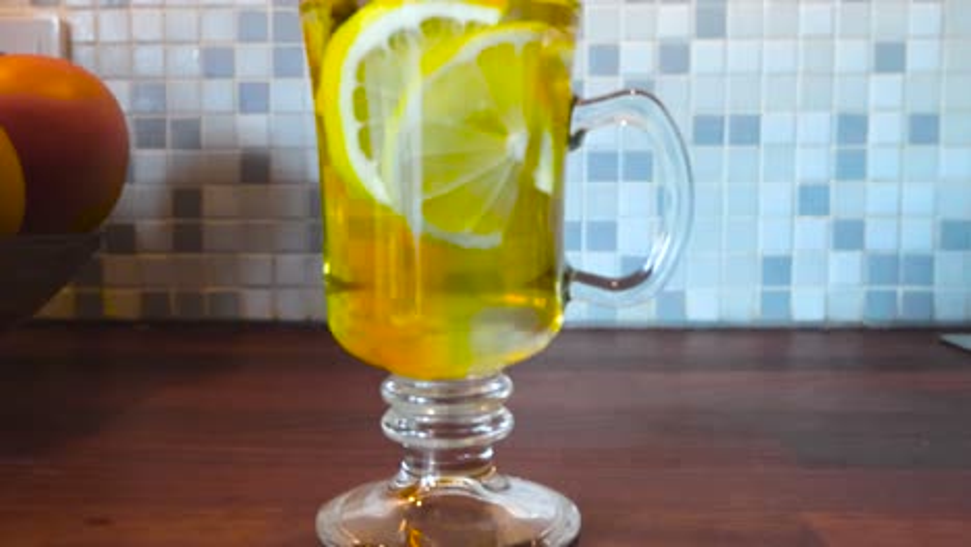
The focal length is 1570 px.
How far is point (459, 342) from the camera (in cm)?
39.1
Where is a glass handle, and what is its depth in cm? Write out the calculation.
Location: (669, 191)
Endpoints: (640, 90), (640, 301)
Size in the image = 301 - 90 = 211 px
True size: about 5.6 cm
Distance = focal length * true size / size in the image = 1570 * 5.6 / 211 = 41.7 cm
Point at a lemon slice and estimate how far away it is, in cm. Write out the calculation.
Location: (474, 135)
Endpoints: (436, 237), (515, 23)
Size in the image = sqrt((515 - 436)^2 + (237 - 23)^2) = 228 px
True size: about 5.6 cm
Distance = focal length * true size / size in the image = 1570 * 5.6 / 228 = 38.6 cm
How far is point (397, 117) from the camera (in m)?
0.39
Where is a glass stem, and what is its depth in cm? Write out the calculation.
Location: (447, 427)
Endpoints: (384, 434), (511, 421)
Size in the image = sqrt((511 - 384)^2 + (434 - 421)^2) = 128 px
True size: about 3.3 cm
Distance = focal length * true size / size in the image = 1570 * 3.3 / 128 = 40.5 cm
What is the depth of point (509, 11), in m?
0.38
